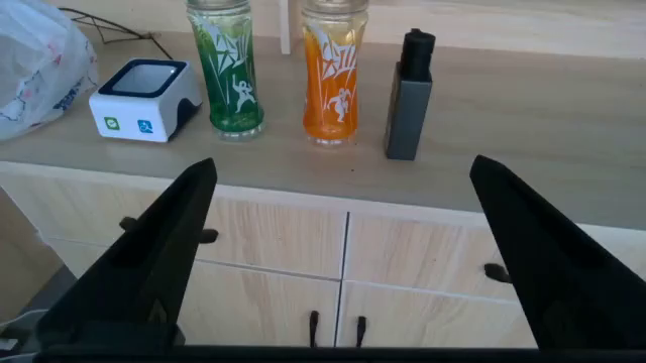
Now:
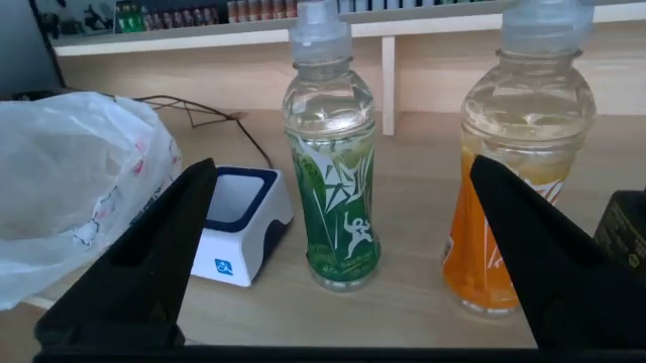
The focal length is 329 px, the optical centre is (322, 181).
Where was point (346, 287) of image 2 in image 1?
[239, 138]
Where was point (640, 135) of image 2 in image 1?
[461, 56]
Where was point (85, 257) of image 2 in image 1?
[13, 130]
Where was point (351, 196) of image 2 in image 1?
[236, 61]
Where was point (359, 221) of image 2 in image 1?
[244, 83]
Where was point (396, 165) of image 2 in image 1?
[288, 73]
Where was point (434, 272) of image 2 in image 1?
[303, 132]
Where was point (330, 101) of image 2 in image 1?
out of view
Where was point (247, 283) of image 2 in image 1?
[165, 139]
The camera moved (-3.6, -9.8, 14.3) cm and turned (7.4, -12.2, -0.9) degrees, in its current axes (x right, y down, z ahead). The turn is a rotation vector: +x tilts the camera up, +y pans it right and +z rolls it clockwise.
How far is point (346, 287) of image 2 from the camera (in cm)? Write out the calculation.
In image 1: (239, 138)
Lens distortion: small
Corrected for the turn = (239, 138) rotated by (-7.4, 12.2, 0.9) degrees = (312, 181)
Parallax in y = 181 − 287 = -106 px
Pixels from centre = 181 − 181 = 0 px
Depth = (focal length × move down − pixels from centre × move ahead) / parallax = (329 × (-9.8) − 0 × 14.3) / (-106) = (-3224.2 − 0) / (-106) = -3224.2 / (-106) = 30.4 cm
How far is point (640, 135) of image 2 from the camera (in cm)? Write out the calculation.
In image 1: (461, 56)
Lens distortion: small
Corrected for the turn = (461, 56) rotated by (-7.4, 12.2, 0.9) degrees = (547, 94)
Parallax in x = 547 − 640 = -93 px
Pixels from centre = 547 − 322 = 225 px
Depth = (focal length × move right − pixels from centre × move ahead) / parallax = (329 × (-3.6) − 225 × 14.3) / (-93) = (-1184.4 − 3217.5) / (-93) = -4401.9 / (-93) = 47.3 cm
